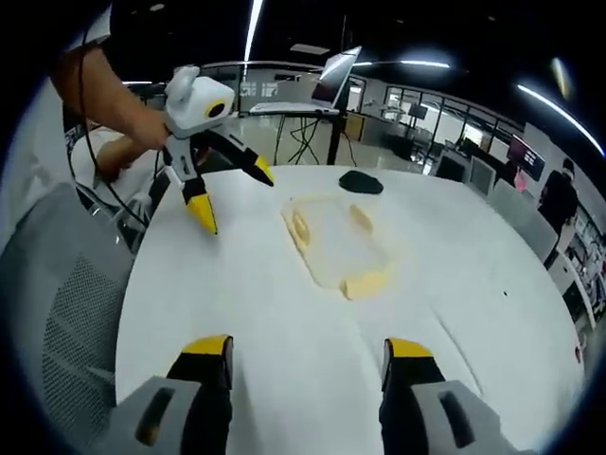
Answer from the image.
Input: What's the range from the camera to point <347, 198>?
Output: ~14.8 inches.
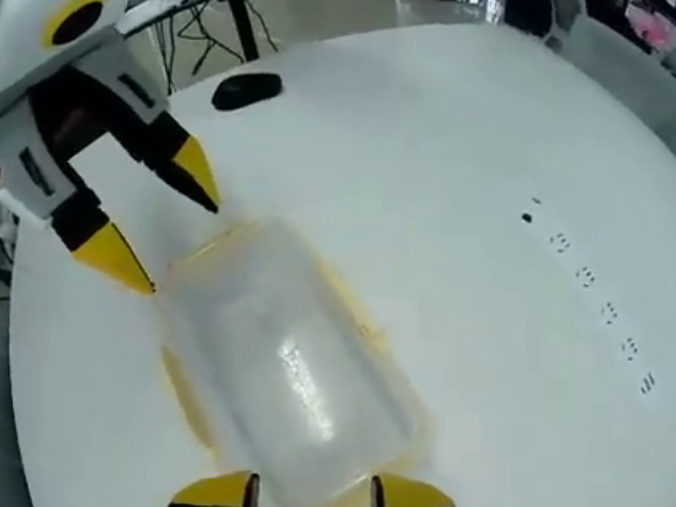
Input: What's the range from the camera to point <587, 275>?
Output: ~10.1 inches.
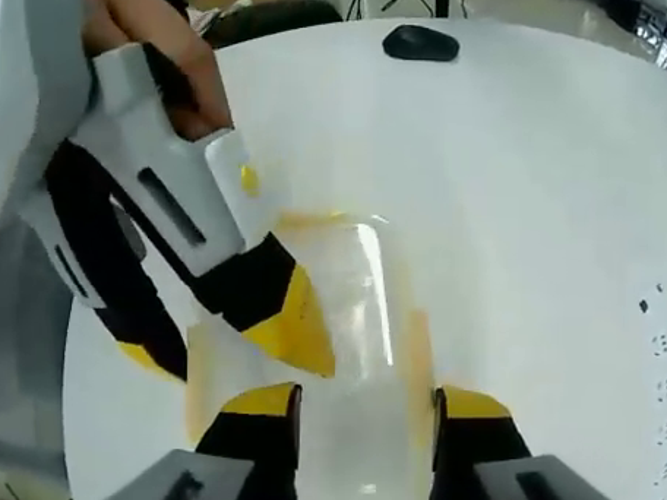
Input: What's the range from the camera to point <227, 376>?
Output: ~8.2 inches.
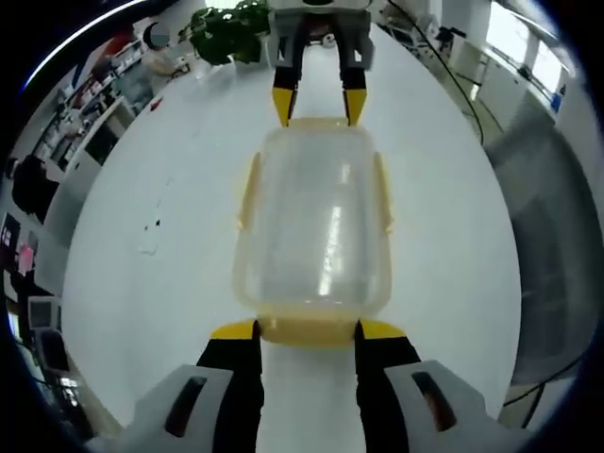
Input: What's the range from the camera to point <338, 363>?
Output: ~6.9 inches.
